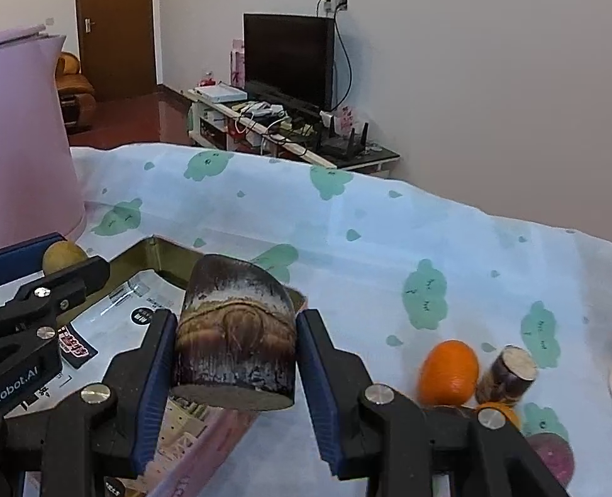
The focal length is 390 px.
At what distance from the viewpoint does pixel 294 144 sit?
1574mm

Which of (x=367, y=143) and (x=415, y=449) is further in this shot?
(x=367, y=143)

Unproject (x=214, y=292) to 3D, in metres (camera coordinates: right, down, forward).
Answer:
(-0.026, 0.013, 0.108)

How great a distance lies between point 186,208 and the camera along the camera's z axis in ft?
1.27

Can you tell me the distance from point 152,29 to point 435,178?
372.4cm

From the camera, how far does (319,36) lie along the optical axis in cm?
154.7

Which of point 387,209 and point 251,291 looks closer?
point 251,291

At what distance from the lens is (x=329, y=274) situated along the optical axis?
35.0 centimetres

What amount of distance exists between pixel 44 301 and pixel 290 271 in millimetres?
241

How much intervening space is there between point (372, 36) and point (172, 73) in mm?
2805

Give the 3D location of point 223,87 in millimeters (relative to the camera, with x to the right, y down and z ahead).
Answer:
(-503, -1029, 2275)

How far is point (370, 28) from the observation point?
58.08 inches

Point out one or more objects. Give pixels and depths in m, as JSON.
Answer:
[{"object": "dark brown sugarcane chunk", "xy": [235, 330], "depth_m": 0.099}]

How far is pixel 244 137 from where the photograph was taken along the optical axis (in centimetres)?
195.5

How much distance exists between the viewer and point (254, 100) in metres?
2.11

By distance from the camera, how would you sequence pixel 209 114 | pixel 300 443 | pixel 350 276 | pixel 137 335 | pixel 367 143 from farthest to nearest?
pixel 209 114
pixel 367 143
pixel 350 276
pixel 137 335
pixel 300 443

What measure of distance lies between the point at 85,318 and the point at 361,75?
1650mm

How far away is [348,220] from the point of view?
0.37 meters
